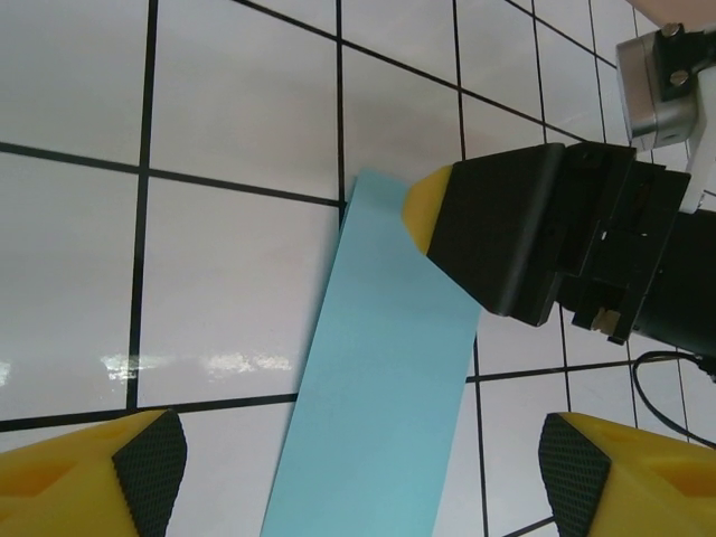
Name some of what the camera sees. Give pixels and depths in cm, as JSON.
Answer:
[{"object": "paper", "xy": [379, 380], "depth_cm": 24.1}]

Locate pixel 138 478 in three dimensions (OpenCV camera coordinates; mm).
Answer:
(-38, 36, 76)

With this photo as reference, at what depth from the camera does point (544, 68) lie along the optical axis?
380 millimetres

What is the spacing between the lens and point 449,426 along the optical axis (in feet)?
0.866

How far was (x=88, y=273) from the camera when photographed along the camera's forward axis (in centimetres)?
17.2

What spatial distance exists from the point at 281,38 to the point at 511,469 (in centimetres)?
29.8

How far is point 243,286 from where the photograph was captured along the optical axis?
0.675ft

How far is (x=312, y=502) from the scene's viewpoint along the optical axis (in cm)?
21.0

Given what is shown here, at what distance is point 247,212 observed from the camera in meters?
0.212

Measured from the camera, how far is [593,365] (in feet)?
1.180

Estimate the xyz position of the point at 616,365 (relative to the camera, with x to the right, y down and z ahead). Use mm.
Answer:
(226, 81, 379)

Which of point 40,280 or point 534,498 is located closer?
point 40,280

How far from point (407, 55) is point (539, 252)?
197 mm

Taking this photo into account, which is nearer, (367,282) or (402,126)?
(367,282)

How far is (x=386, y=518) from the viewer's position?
231mm

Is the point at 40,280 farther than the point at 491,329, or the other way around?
the point at 491,329

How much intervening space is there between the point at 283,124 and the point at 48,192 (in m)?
0.111

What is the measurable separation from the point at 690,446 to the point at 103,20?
24.2cm
